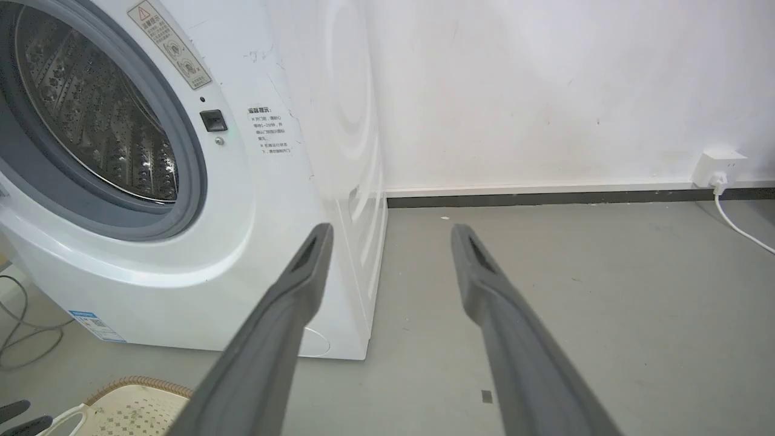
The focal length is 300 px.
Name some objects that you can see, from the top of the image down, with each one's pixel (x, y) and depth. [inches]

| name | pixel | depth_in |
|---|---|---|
| white washing machine | [163, 163] | 26.5 |
| beige plastic basket | [134, 405] | 17.7 |

